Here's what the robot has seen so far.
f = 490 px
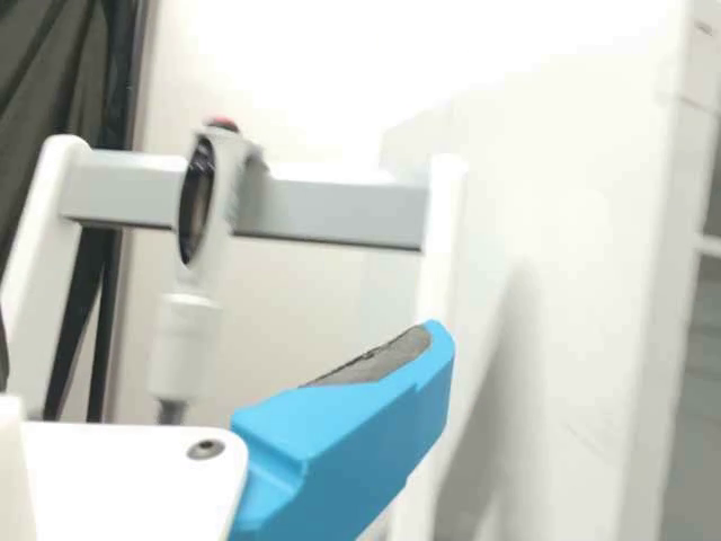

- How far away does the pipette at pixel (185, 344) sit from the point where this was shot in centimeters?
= 27.4
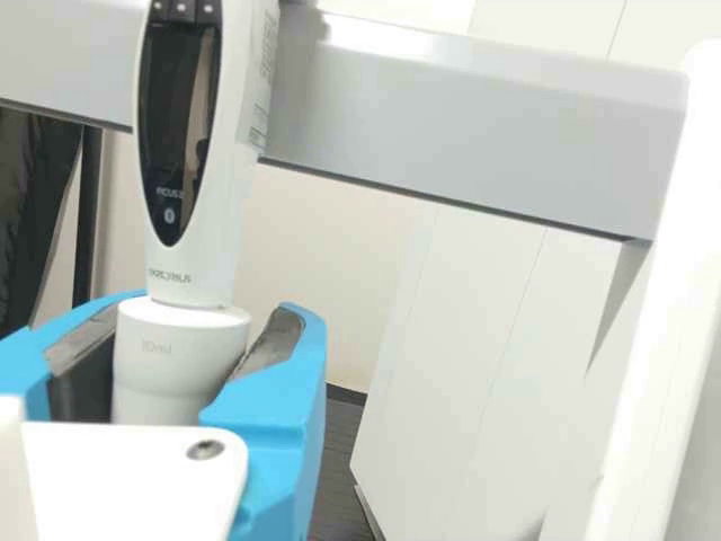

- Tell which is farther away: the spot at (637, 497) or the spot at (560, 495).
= spot at (560, 495)
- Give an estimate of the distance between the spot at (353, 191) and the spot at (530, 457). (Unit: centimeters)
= 73.4
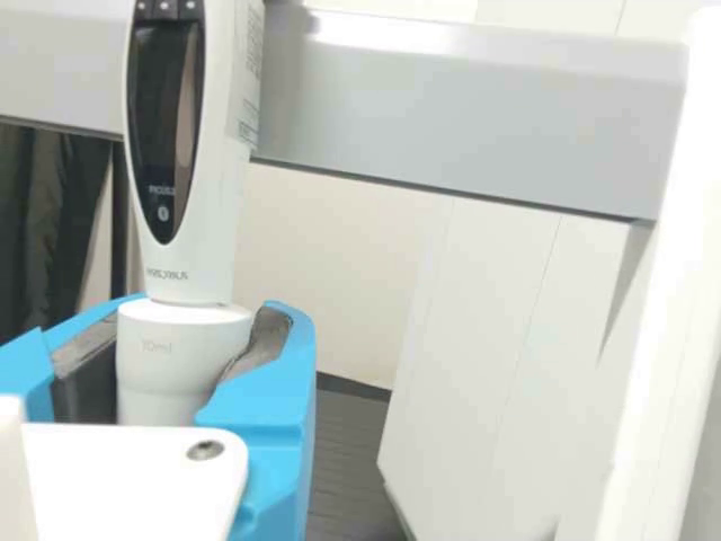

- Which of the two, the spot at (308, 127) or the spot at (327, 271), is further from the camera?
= spot at (327, 271)
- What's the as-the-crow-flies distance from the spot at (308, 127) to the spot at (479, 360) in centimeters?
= 23.3
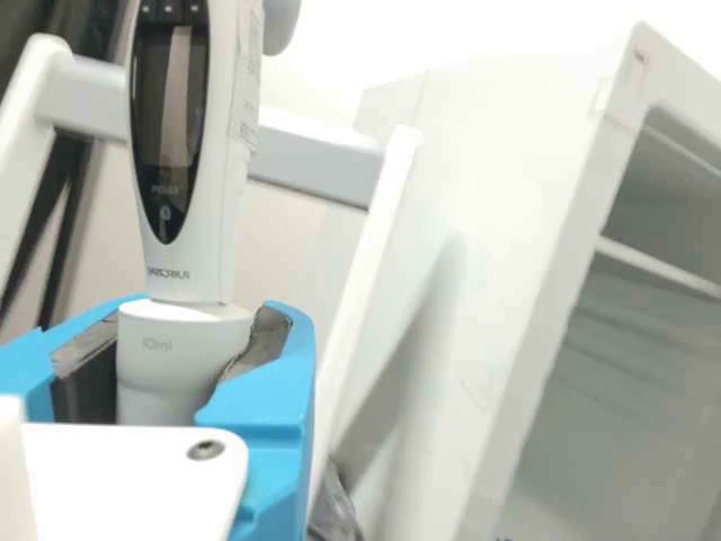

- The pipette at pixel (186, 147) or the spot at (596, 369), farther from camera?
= spot at (596, 369)
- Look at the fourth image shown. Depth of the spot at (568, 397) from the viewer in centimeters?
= 57.0
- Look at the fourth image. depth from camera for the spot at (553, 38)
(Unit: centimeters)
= 32.7
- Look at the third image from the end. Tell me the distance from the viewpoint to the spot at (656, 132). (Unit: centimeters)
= 14.3
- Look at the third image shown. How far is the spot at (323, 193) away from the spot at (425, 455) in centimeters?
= 66.4
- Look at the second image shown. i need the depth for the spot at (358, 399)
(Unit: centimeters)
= 102.6
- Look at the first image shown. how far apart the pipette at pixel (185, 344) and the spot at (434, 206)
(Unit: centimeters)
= 16.4
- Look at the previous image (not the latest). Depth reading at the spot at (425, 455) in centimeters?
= 39.7
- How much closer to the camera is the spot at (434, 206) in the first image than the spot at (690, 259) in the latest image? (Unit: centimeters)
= 17.6
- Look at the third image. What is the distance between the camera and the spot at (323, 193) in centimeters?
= 97.3
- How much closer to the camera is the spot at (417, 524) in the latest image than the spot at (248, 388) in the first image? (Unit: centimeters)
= 79.6
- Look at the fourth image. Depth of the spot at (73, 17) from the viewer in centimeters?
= 110.1
